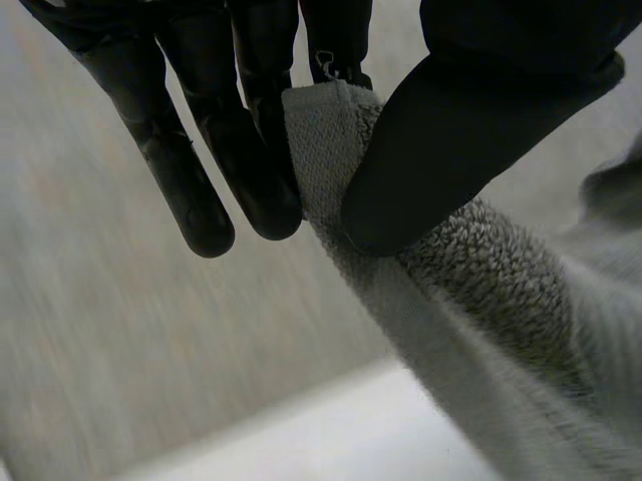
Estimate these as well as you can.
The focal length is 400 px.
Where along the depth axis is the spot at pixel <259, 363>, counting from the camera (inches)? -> 23.7 inches
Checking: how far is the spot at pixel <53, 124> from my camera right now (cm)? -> 52.4 centimeters
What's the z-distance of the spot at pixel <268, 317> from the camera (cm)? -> 60.2 centimeters
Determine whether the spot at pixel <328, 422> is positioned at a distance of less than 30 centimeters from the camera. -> no
